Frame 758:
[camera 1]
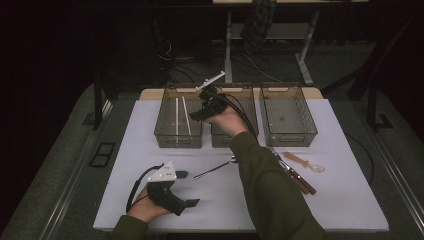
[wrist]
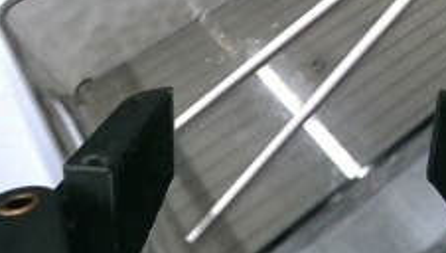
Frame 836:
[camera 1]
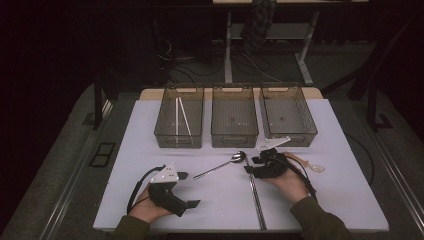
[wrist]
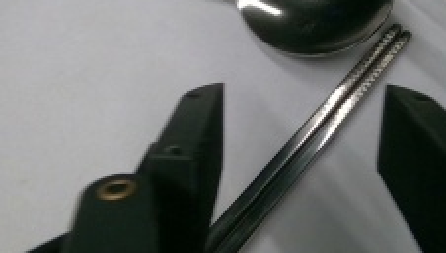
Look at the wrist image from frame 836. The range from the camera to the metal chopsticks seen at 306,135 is 124 millimeters.
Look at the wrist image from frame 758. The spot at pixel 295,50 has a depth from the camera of 254 millimeters.
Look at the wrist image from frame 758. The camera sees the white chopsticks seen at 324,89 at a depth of 242 millimeters.
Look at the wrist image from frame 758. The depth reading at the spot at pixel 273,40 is 259 millimeters.
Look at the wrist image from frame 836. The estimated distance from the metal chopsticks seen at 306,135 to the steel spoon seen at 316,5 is 38 millimeters.
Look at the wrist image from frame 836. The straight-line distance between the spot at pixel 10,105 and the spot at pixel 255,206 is 88 millimeters.
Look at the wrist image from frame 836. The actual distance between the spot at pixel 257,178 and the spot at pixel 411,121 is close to 53 millimeters.
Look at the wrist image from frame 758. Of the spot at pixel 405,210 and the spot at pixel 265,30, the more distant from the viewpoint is the spot at pixel 265,30.
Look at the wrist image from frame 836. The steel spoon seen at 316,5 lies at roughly 122 millimeters from the camera.
